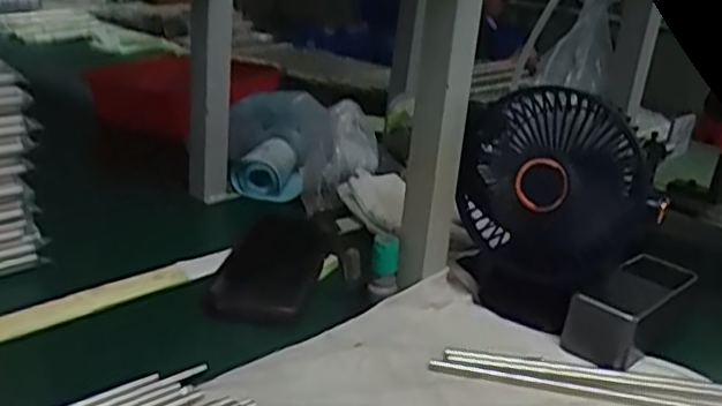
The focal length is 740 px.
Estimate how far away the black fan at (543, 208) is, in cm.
61.0
